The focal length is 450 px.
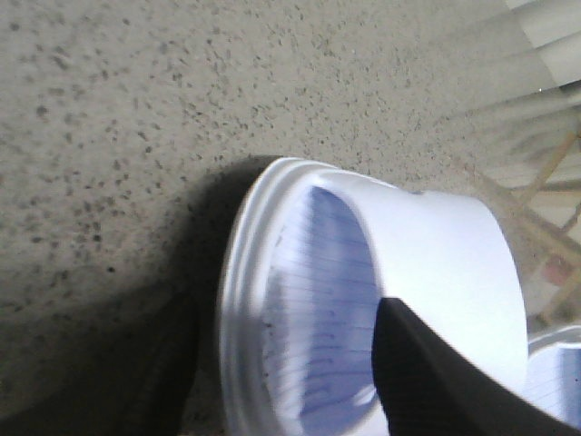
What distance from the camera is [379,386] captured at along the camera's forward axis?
0.358 ft

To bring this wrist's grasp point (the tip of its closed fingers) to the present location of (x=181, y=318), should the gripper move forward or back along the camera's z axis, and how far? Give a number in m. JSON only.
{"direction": "back", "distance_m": 0.020}

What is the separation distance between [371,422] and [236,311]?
0.053 metres

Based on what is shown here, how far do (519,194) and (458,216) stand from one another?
33.3 cm

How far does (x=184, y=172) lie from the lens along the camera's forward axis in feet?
0.460

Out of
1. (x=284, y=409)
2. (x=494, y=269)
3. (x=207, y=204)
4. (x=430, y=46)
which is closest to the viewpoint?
(x=284, y=409)

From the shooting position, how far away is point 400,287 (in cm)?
14.0

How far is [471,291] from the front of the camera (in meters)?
0.161

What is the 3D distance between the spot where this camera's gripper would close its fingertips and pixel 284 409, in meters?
0.024

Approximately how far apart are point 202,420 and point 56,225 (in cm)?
6.9

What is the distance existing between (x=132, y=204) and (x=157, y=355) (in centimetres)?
5.4

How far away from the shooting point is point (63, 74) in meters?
0.116

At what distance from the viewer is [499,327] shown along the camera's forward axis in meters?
0.164

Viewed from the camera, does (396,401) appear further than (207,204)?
No

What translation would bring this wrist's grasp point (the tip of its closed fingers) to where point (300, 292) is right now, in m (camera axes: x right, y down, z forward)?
(0.003, -0.005, 0.021)

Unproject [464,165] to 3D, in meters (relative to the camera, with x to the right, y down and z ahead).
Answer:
(0.133, -0.026, 0.345)

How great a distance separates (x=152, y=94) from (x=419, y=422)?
0.111 meters

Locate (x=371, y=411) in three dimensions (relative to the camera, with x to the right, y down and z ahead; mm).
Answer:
(23, 59, 126)

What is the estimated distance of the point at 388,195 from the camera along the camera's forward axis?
0.162m

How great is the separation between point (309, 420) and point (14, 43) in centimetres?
12.2

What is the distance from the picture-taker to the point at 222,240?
148 mm

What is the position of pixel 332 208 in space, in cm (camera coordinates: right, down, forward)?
(1.4, 0.3, 15.1)

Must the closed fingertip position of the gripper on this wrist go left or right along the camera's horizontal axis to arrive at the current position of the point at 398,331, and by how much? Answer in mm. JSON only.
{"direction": "right", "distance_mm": 23}

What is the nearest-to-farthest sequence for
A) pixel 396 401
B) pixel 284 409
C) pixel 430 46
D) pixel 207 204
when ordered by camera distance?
pixel 396 401
pixel 284 409
pixel 207 204
pixel 430 46

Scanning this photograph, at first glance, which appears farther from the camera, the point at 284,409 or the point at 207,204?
the point at 207,204

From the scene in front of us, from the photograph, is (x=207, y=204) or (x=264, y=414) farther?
(x=207, y=204)

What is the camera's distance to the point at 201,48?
0.154 metres
